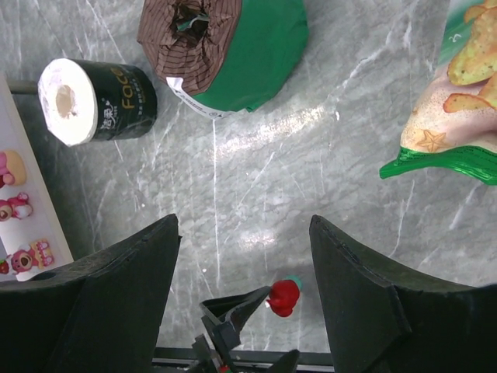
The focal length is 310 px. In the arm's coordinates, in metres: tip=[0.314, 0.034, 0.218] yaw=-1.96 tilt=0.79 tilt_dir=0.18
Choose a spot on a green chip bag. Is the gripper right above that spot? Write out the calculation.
Green chip bag: pixel (454, 101)
Where the gripper would land: (344, 162)
Offset right in the picture ~ 0.089 m
Offset up in the picture ~ 0.060 m
Picture right, in the arm's axes = (cos(yaw), sin(yaw)) = (cos(-1.96), sin(-1.96)) = (-0.379, -0.925)
Picture up, in the arm's axes = (-sin(yaw), cos(yaw)) = (0.925, -0.379)
Move = offset right * picture right + offset up * picture up = 0.089 * (-0.379, -0.925) + 0.060 * (0.925, -0.379) = (0.022, -0.105) m
Goal = tip + move = (0.314, 0.034) + (0.022, -0.105) = (0.336, -0.071) m
Length of the move = sqrt(0.022**2 + (-0.105)**2) = 0.107 m
Lined up (within 0.02 m)? 0.107 >= 0.02, so no
